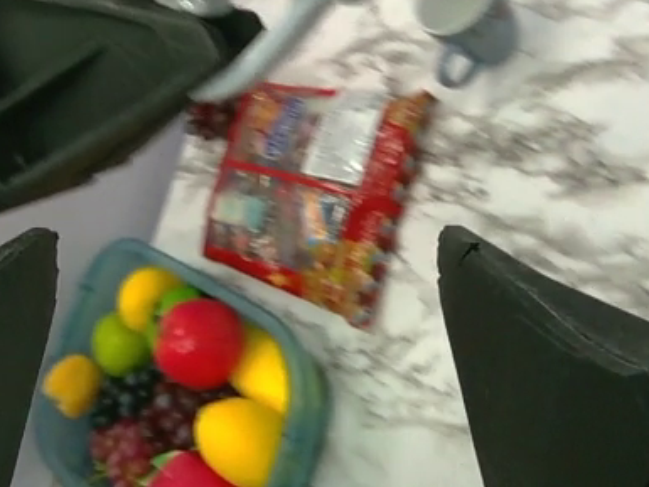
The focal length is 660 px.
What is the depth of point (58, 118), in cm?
18.6
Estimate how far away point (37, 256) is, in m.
0.136
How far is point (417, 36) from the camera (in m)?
0.661
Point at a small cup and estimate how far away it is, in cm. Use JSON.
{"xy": [467, 14], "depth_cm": 51.9}
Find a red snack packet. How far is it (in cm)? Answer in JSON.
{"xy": [319, 165], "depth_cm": 62.0}
